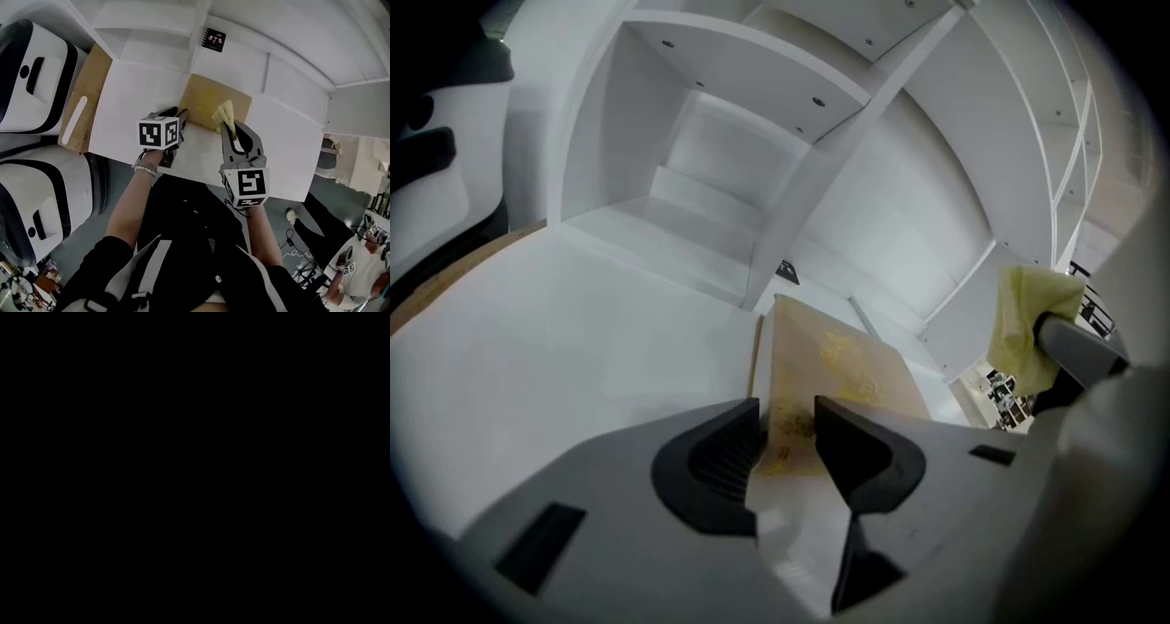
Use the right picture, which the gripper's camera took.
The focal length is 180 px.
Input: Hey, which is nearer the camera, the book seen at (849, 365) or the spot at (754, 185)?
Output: The book seen at (849, 365)
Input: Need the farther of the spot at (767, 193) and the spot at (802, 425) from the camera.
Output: The spot at (767, 193)
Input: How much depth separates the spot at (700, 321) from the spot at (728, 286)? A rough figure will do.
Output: 41 mm
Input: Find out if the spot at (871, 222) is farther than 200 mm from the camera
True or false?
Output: True
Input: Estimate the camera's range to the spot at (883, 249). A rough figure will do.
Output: 452 mm
